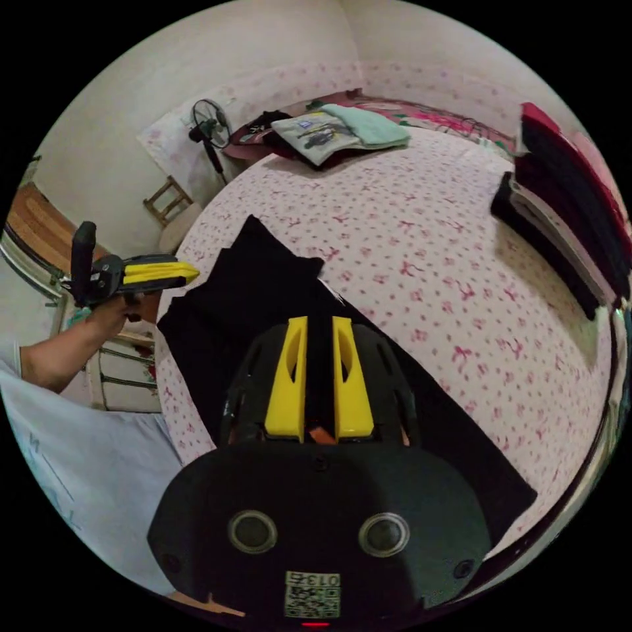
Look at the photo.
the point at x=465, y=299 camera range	18.5 cm
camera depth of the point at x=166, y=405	23.5 cm
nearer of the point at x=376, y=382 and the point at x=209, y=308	the point at x=376, y=382
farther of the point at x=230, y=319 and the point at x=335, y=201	the point at x=335, y=201
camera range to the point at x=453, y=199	24.1 cm
